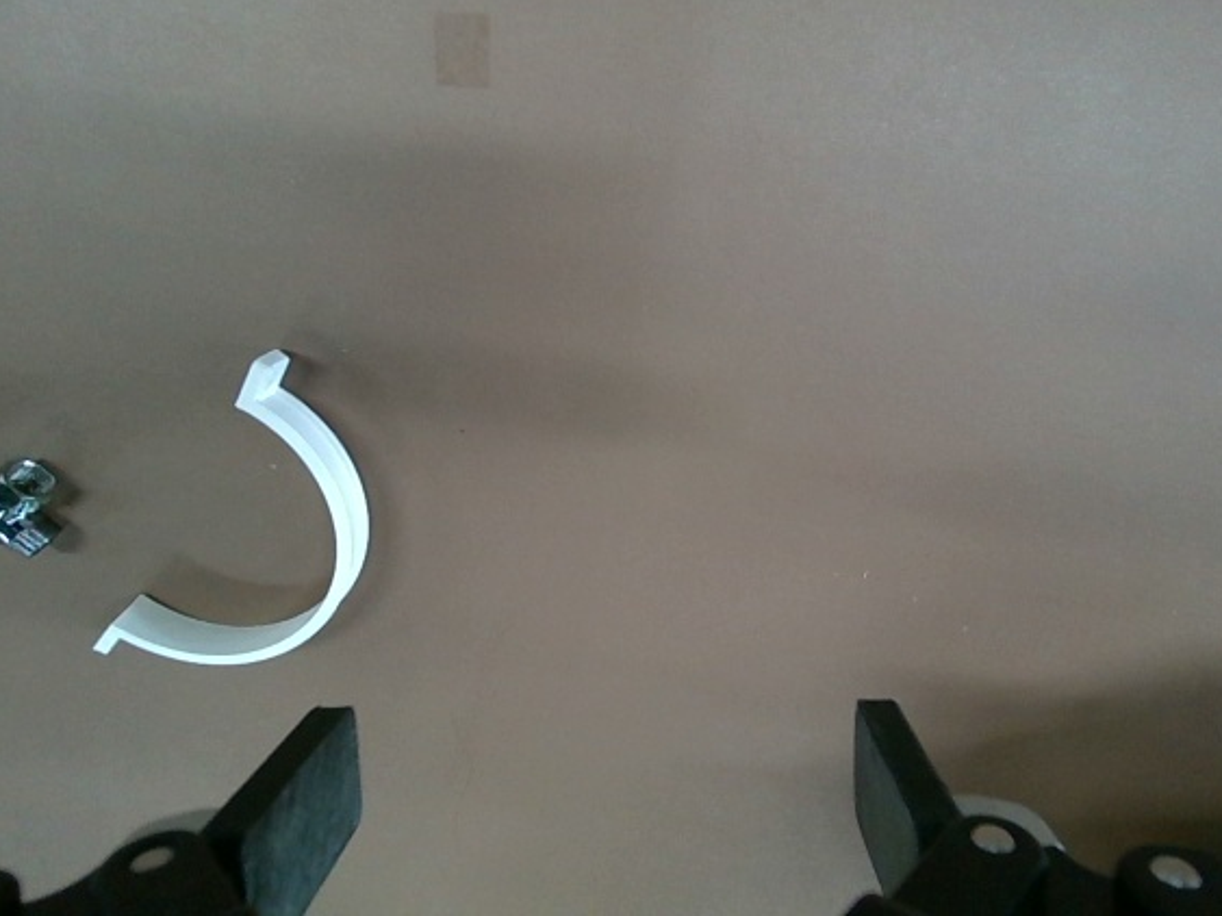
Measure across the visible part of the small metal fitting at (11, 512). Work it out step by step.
Physical size ≈ 4.4 cm
Edges: (10, 466), (13, 550)
Size in the image = √((13 − 10)² + (550 − 466)²) = 84 px
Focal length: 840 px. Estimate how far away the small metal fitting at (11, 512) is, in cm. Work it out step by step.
Distance from the camera = focal length × physical size ÷ size in the image = 840 × 4.4 ÷ 84 = 44.0 cm
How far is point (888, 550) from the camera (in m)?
0.43
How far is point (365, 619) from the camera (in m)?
0.46
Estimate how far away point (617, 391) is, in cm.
40.9
